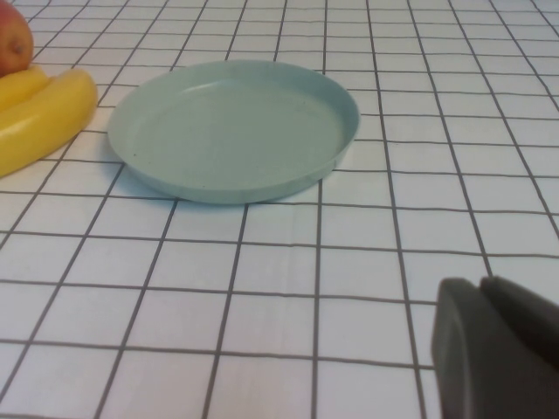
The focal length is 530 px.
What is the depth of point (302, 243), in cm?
33.2
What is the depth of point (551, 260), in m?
0.320
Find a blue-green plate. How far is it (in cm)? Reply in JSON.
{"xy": [231, 127], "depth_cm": 42.9}
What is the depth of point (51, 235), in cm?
34.1
